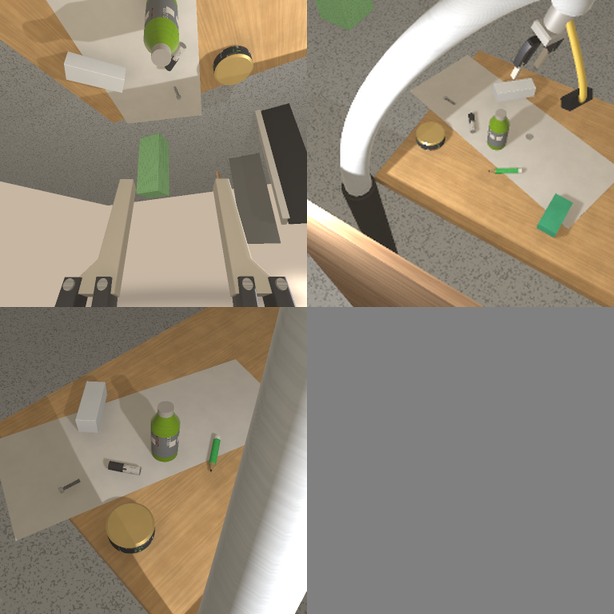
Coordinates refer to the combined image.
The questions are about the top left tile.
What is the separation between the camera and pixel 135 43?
1.333 feet

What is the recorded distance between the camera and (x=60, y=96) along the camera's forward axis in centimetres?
177.3

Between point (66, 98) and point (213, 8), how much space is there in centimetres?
170.7

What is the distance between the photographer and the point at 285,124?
5.341 ft

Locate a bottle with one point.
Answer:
(162, 30)

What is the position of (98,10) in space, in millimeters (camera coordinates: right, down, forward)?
(-97, -257, 356)

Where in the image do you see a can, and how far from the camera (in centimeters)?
(233, 65), 39.6 centimeters

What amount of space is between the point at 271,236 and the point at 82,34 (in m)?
2.711

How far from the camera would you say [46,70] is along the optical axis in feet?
1.601

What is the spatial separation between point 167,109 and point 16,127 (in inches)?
89.28

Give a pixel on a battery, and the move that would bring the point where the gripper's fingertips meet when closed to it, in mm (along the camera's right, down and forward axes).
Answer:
(176, 56), offset (36, -230, 276)

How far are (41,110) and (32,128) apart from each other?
1.344 feet

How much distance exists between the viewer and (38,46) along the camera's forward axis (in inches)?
16.98

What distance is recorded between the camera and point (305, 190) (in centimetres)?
136.9

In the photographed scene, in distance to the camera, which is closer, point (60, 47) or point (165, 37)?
point (165, 37)

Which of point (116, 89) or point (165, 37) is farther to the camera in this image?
point (116, 89)

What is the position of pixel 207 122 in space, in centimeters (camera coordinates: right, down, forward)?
(59.7, -33.8, 202.8)

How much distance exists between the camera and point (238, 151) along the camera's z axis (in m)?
2.622

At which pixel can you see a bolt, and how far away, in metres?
[177, 93], 0.518 metres

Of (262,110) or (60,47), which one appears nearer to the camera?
(60,47)

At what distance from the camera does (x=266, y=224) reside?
7.453ft

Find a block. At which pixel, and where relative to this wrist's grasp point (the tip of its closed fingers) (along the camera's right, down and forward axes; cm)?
(94,72), offset (-14.0, -19.8, 30.2)
